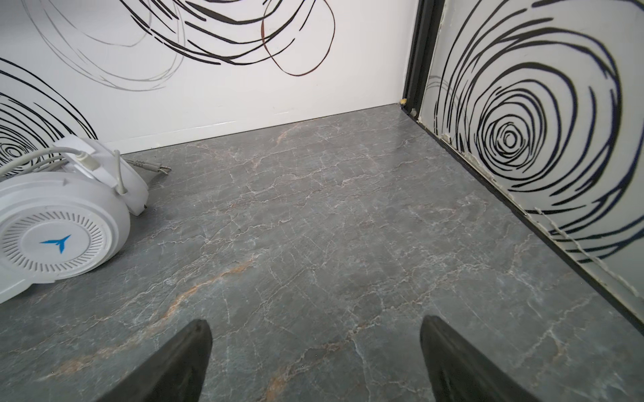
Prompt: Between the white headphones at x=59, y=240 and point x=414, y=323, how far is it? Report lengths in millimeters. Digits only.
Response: 304

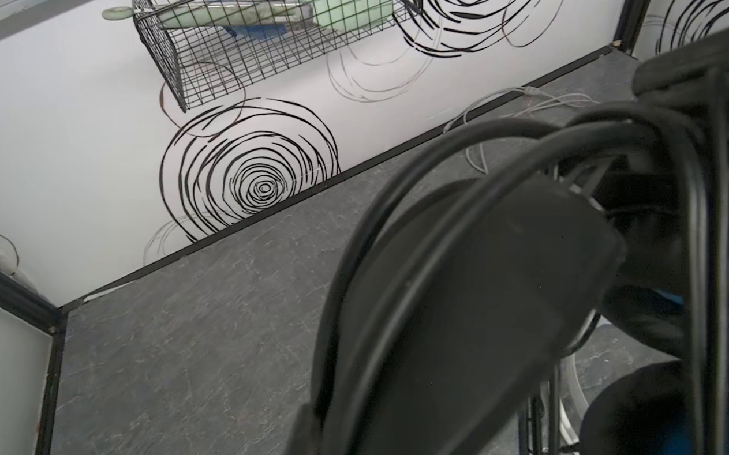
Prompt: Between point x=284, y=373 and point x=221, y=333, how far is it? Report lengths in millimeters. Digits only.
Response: 120

